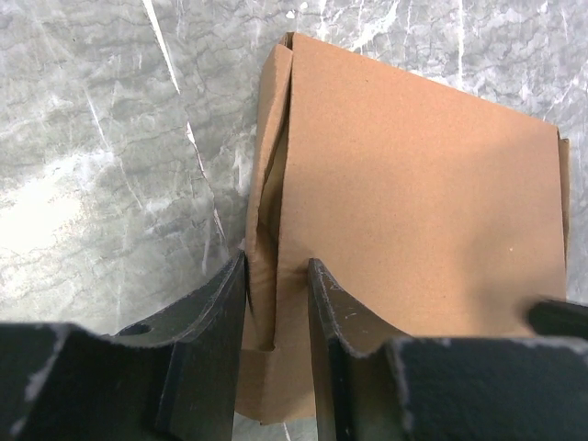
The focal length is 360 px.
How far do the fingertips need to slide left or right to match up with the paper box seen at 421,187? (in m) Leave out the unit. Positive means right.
0.07
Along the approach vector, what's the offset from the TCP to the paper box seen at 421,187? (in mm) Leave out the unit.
46
